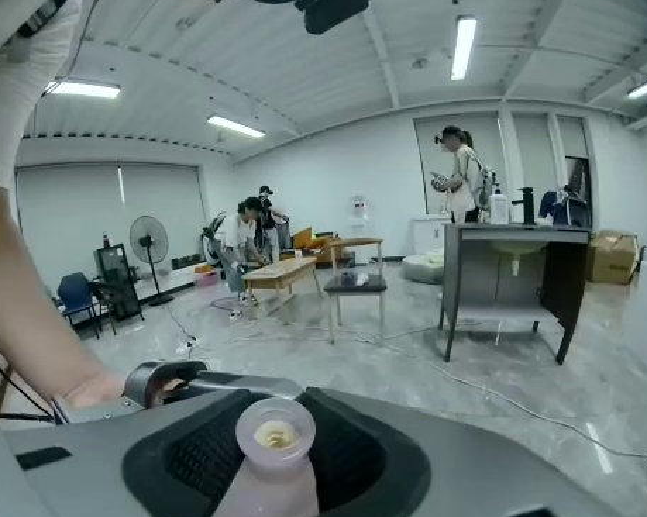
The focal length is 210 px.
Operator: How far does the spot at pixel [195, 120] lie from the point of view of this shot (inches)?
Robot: 116.9 inches.
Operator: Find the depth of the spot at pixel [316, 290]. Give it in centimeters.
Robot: 277.0 centimeters.
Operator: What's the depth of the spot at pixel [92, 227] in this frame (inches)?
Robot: 87.2 inches.
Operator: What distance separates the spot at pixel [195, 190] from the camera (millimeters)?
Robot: 4232 millimeters.
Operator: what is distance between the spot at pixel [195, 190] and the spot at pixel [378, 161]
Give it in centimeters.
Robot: 394.6 centimeters.
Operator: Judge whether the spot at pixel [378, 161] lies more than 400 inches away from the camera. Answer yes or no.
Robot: No.
